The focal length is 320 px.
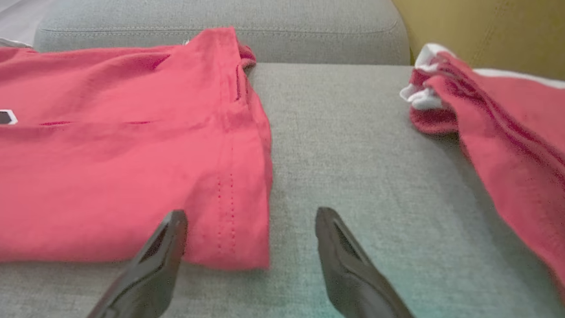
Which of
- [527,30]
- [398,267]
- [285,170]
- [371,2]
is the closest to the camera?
[398,267]

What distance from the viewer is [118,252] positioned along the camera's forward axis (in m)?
0.105

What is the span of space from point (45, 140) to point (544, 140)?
209 mm

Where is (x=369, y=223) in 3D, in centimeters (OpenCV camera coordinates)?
(3.6, 2.7, 13.5)

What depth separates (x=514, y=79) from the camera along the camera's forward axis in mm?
179

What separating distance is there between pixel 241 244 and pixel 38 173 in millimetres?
101

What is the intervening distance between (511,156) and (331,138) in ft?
0.261

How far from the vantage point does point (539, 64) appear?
0.378 metres

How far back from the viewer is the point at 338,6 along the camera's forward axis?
450 millimetres

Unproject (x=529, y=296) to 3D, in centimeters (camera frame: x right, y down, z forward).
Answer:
(8.9, 5.0, 11.7)

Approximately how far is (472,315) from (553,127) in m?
0.075

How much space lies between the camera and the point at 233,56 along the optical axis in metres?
0.227

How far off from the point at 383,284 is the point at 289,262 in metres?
0.045

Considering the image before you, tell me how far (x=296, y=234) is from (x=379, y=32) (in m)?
0.389

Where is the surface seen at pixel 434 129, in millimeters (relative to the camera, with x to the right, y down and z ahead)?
(80, -15, 182)

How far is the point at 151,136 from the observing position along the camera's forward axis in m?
0.156

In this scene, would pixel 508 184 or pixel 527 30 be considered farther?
pixel 527 30

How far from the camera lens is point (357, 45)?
0.435 metres

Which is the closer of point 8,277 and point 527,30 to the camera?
point 8,277

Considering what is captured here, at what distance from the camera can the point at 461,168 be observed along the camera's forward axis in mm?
170

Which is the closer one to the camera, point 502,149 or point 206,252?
point 206,252

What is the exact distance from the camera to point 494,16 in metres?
0.373

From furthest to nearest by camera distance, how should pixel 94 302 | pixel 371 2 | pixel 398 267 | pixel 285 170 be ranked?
pixel 371 2 → pixel 285 170 → pixel 398 267 → pixel 94 302
